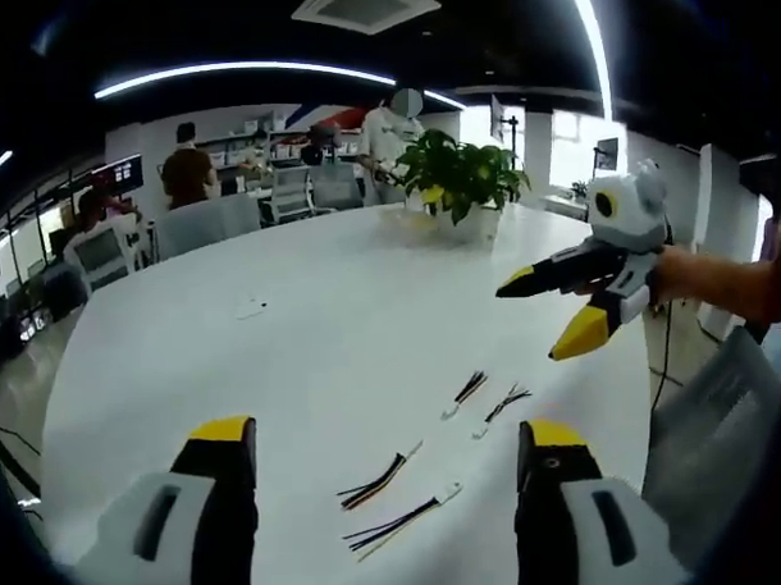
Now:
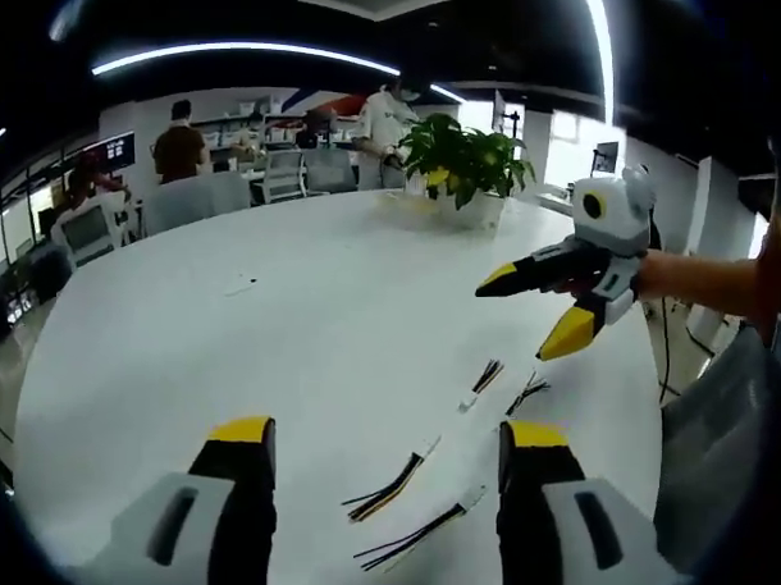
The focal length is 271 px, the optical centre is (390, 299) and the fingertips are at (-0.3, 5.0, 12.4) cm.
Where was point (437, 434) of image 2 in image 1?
[419, 439]
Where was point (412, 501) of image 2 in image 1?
[395, 494]
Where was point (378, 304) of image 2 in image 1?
[377, 322]
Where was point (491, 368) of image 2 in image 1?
[475, 379]
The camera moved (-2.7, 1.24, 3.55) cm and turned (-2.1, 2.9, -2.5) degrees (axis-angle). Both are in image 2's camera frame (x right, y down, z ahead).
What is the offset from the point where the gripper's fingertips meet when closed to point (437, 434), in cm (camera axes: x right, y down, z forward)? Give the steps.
Same point in image 1: (419, 439)
Lens distortion: too large to triangulate
Depth by eye ≈ 19.7 cm
Right of the camera ≈ 3.8 cm
Down from the camera ≈ 10.9 cm
From the fingertips = (right, down, depth) − fingertips = (3.8, 10.9, 19.7) − (-0.3, 5.0, 12.4) = (4.1, 5.9, 7.3) cm
Between the fingers? no
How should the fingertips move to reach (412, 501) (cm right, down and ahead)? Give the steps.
Same point in image 1: (395, 494)
Lens distortion: too large to triangulate
Depth by eye ≈ 14.7 cm
Right of the camera ≈ 1.5 cm
Down from the camera ≈ 13.8 cm
From the fingertips = (right, down, depth) − fingertips = (1.5, 13.8, 14.7) − (-0.3, 5.0, 12.4) = (1.8, 8.8, 2.3) cm
Between the fingers? no
